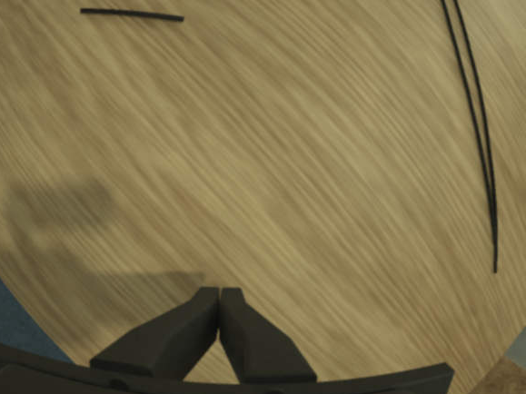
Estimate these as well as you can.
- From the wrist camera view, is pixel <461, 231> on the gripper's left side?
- Nope.
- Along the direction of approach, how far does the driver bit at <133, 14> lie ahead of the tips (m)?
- 0.026 metres.
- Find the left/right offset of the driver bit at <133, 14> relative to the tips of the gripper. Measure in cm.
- 5.5 centimetres to the left.
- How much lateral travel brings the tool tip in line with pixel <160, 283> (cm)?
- 3.7 centimetres to the left.
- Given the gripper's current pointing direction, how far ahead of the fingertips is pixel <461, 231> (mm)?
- 40 millimetres.
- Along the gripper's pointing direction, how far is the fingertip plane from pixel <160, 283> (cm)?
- 3.2 centimetres.
